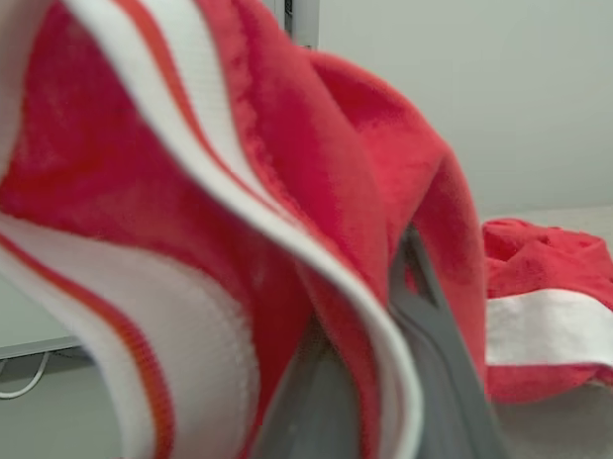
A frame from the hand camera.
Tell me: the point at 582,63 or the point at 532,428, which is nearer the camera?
The point at 532,428 is closer.
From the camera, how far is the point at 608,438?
I'd say 9.7 inches.
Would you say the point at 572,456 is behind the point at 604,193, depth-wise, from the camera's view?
No.
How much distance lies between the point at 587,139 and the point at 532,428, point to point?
Close to 31.1 inches.
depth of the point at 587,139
Somewhere near 34.0 inches.
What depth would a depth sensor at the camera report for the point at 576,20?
About 28.9 inches.
